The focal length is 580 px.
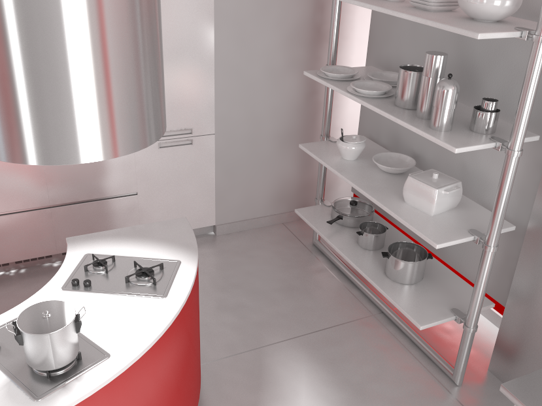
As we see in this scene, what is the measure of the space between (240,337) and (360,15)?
2558 millimetres

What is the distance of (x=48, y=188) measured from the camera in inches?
155

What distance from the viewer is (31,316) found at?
78.1 inches

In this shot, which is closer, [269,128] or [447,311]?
[447,311]

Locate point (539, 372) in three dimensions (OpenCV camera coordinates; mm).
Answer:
(1126, 713, 2403)

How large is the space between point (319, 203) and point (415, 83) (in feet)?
5.08

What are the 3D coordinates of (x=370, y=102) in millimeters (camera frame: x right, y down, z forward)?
(551, -556, 3211)

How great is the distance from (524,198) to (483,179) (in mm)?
301

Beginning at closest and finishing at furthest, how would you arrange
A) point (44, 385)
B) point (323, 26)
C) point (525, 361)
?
point (44, 385) → point (525, 361) → point (323, 26)

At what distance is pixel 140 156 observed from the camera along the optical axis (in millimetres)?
4140

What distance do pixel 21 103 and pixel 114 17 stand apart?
0.35 meters

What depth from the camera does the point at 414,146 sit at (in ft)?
12.4

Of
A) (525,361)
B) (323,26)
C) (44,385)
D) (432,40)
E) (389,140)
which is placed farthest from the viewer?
(323,26)

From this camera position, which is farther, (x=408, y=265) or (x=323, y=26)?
(x=323, y=26)

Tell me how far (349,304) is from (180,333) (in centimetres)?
174

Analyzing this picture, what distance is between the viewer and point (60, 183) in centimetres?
398

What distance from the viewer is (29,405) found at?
74.7 inches

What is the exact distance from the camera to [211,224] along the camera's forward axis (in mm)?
4637

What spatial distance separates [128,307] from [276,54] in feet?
8.16

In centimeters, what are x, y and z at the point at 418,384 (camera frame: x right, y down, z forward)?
(84, 103, 327)

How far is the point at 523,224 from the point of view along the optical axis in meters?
3.07

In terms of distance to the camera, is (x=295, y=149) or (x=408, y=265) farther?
(x=295, y=149)

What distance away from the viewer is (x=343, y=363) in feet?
11.1
